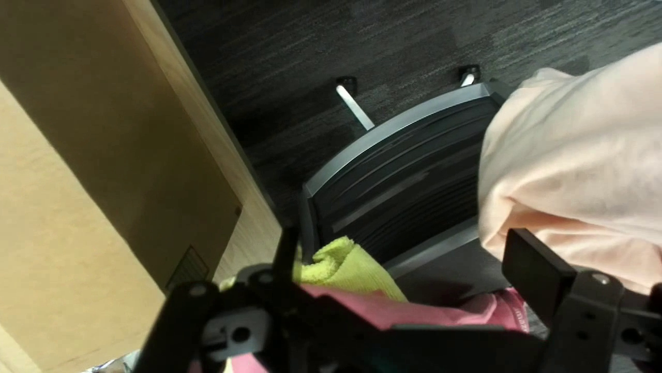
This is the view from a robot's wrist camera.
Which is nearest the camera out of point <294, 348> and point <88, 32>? Point <294, 348> is nearer the lens.
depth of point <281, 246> 0.137 metres, roughly.
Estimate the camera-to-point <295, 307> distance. Roughly 0.094 metres from the viewpoint.
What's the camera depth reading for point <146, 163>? Close to 0.392 metres.
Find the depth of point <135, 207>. About 0.348 metres.
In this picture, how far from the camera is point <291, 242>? Somewhere near 0.139 metres.
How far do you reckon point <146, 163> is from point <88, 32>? 0.142 metres
